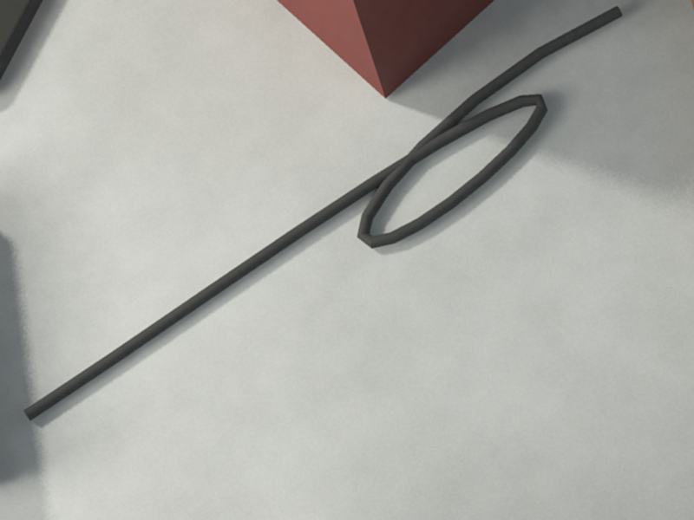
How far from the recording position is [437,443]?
764mm

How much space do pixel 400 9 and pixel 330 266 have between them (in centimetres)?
9.5

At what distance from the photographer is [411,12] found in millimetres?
786

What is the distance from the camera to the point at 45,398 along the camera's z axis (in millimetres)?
790

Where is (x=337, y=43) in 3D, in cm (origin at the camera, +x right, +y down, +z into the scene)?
(-0.3, -7.9, 81.4)

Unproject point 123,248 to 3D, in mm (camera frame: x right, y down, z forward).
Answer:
(-81, -4, 813)

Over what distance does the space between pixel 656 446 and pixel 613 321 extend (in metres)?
0.047

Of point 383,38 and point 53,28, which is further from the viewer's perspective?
point 53,28

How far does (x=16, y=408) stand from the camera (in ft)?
2.608

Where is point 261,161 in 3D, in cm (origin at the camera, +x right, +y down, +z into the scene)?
(-3.1, -3.6, 81.7)

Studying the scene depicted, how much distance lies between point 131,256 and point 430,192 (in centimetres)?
11.1

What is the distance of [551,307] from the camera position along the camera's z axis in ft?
2.547

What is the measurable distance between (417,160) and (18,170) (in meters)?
0.151

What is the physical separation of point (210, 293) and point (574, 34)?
0.533 ft

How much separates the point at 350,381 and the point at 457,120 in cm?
10.5

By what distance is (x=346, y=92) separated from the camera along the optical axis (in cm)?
82.2

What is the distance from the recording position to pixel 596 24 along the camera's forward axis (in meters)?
0.812

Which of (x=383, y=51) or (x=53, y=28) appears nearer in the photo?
(x=383, y=51)

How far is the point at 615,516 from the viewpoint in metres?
0.744

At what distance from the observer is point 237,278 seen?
79.7cm
